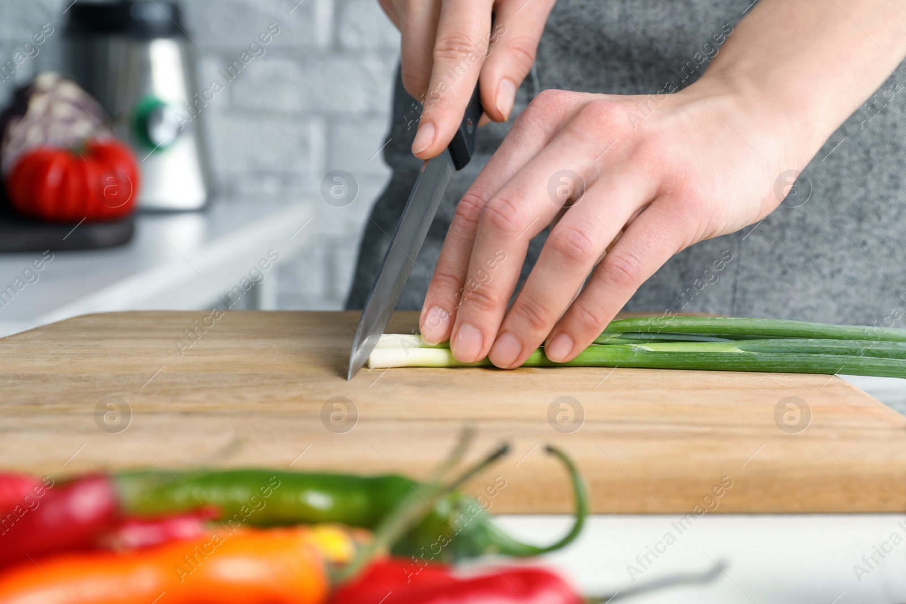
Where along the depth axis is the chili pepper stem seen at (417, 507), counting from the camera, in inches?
approximately 12 in
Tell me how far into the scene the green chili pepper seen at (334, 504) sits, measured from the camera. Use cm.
approximately 30 cm
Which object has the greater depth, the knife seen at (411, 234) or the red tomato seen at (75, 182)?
the red tomato
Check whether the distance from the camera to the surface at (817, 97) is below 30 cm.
no
